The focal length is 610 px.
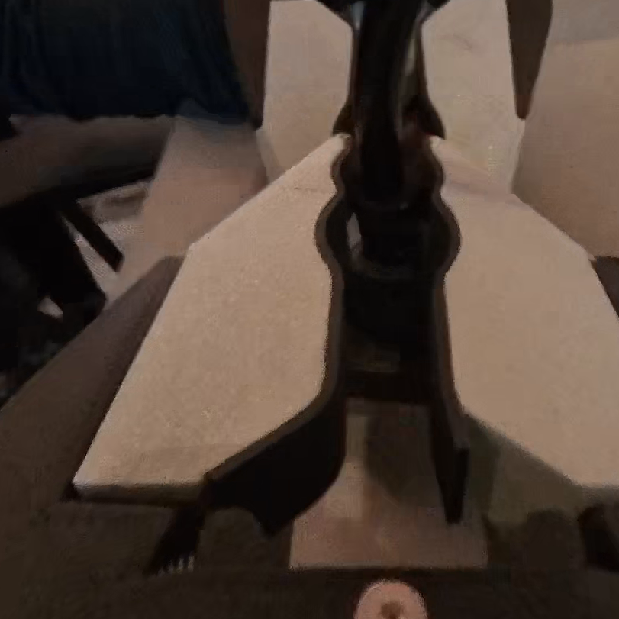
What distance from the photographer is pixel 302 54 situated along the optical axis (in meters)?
0.17

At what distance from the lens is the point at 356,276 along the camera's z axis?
142 mm

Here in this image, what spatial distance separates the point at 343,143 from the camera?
12.1 centimetres

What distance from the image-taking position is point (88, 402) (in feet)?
0.26

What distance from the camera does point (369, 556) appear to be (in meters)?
0.18

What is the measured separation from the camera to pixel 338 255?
10.6 cm

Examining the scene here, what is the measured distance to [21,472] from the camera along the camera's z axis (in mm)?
74

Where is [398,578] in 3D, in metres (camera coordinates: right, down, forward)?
(0.008, 0.022, 0.057)

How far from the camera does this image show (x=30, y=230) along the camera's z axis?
551 mm

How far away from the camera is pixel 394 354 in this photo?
0.15 m
